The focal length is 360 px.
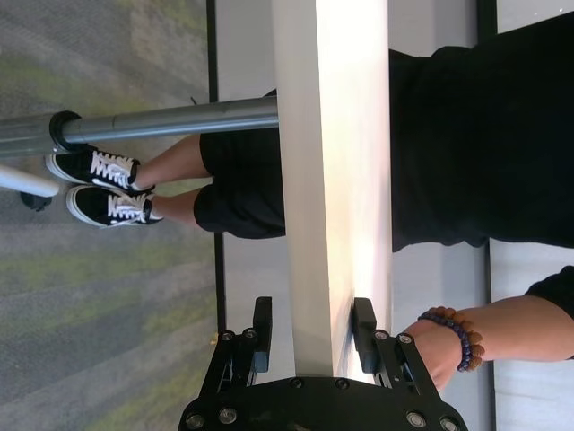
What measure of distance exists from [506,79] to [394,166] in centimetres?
20.2

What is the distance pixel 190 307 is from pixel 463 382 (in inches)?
37.82

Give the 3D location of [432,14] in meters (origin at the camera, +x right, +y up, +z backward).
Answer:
(0.478, 0.664, -1.149)

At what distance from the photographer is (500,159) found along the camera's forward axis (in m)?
0.513

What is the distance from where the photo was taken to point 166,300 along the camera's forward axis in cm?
122.7

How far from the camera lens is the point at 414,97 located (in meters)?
0.596

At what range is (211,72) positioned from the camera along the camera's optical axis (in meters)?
1.496

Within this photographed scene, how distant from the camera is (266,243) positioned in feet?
4.685

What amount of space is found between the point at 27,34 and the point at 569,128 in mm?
1093

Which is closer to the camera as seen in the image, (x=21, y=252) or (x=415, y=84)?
(x=415, y=84)

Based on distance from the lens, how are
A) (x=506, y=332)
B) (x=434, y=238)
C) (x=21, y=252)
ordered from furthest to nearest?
1. (x=21, y=252)
2. (x=434, y=238)
3. (x=506, y=332)

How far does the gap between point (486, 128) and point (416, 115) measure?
112 millimetres

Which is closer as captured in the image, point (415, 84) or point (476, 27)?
point (415, 84)

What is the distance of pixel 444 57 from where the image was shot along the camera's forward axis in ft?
1.969

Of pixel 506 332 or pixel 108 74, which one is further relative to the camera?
pixel 108 74

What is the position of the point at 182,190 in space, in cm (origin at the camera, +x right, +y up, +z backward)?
(-39.1, 9.9, -132.4)

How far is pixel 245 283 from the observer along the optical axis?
1.468 metres

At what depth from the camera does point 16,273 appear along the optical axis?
0.787 meters

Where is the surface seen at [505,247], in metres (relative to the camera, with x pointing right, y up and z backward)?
(0.659, -0.090, -1.058)

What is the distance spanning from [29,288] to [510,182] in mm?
996

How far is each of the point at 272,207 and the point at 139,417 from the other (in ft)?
2.845

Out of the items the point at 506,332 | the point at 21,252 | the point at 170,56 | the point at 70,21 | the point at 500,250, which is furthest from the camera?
the point at 170,56

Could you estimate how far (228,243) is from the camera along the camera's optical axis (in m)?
1.496
